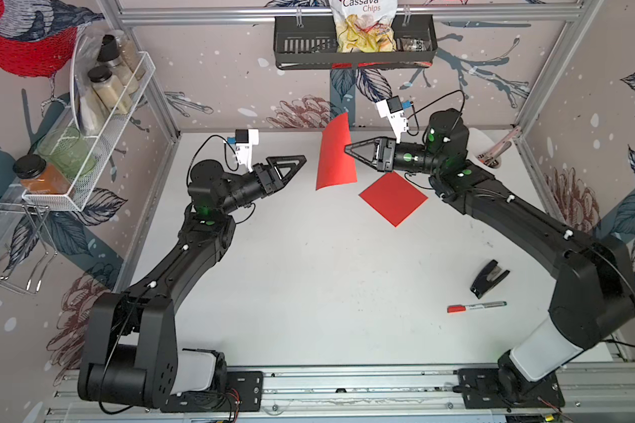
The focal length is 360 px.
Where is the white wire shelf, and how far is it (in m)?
(75, 163), 0.671 m
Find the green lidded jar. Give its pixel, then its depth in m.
(65, 149), 0.733 m
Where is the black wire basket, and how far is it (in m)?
(301, 42), 0.956 m
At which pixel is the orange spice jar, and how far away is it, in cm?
(37, 176), 60.6 cm
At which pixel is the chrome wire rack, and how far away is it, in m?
(3, 246), 0.654 m
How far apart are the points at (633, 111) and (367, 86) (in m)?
0.674
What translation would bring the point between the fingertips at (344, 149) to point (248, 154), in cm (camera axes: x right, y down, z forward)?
-19.2, 1.0, -1.0
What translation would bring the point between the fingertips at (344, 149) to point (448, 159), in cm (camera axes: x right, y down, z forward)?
17.7, 2.0, -10.0
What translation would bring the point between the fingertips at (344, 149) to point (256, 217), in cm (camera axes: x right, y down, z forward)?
-17.8, 13.7, -0.6
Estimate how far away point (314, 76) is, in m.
1.148
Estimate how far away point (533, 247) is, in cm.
51.4
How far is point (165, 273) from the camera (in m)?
0.507
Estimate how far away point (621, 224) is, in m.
0.857
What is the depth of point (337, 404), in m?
0.732
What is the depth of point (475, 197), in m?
0.593
